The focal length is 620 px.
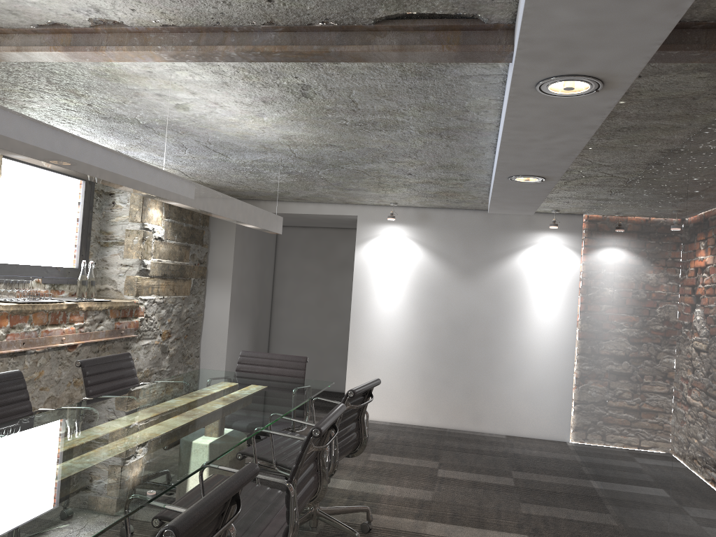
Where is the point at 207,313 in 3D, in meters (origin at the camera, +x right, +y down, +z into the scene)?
(-1.59, 0.48, 6.54)

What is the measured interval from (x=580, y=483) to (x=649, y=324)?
5.43ft

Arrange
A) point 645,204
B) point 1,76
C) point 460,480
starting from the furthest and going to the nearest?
point 460,480
point 645,204
point 1,76

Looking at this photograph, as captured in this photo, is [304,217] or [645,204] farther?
[304,217]

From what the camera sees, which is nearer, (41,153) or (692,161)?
(41,153)

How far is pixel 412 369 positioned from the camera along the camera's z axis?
6.12 meters

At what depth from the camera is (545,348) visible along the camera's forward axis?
5.89 meters

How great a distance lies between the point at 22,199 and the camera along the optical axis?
14.4ft

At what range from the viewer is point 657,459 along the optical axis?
124 inches

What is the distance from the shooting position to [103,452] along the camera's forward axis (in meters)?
2.10

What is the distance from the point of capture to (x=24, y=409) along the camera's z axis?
9.18 feet

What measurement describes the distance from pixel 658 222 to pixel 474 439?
9.70 feet

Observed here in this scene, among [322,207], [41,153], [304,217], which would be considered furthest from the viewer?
[304,217]

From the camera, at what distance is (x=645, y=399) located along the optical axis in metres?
3.44

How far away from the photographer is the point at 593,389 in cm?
489

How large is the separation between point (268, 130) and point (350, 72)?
113 cm

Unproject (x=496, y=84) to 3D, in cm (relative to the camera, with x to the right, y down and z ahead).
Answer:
(54, -72, 241)

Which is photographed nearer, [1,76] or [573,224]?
[1,76]

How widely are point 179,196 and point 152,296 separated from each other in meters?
3.07

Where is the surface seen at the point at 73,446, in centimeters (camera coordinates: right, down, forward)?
(-98, 61, 214)

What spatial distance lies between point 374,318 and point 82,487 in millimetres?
4554

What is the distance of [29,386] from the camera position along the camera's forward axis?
4.00m

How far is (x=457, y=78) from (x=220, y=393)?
2.00 metres
